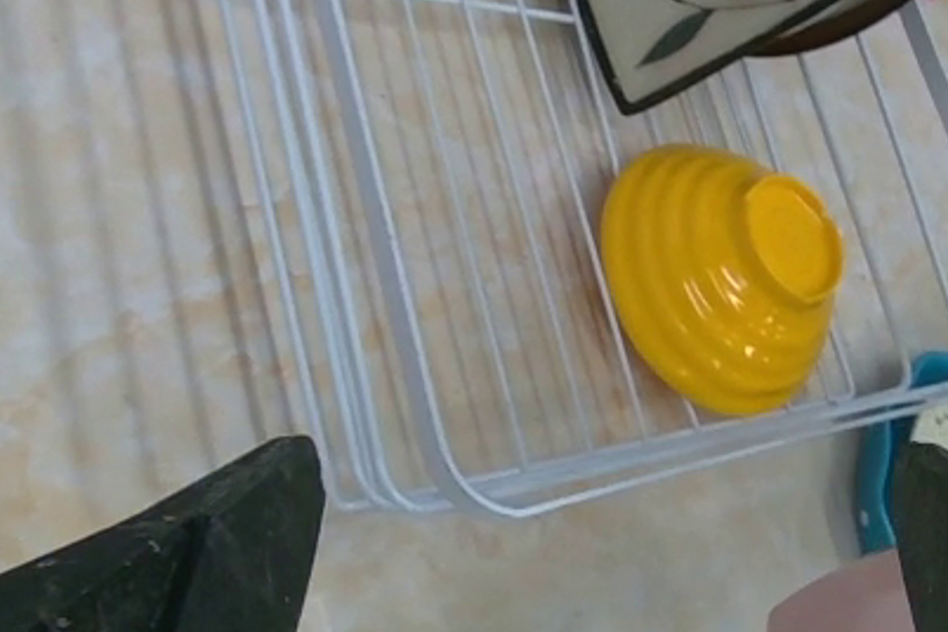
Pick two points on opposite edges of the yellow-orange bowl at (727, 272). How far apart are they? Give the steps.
Actual size ≈ 10.3 cm
Opposite edges: (684, 395), (743, 157)
Size in pixels = √((743 − 684)² + (395 − 157)²) = 245 px
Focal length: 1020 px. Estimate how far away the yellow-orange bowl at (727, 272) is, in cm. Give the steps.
Depth = focal length × actual size / size in pixels = 1020 × 10.3 / 245 = 42.9 cm
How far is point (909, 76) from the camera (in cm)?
67.7
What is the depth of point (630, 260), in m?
0.409
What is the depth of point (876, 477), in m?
0.484
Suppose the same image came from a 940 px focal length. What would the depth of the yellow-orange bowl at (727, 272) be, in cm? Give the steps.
Depth = focal length × actual size / size in pixels = 940 × 10.3 / 245 = 39.5 cm
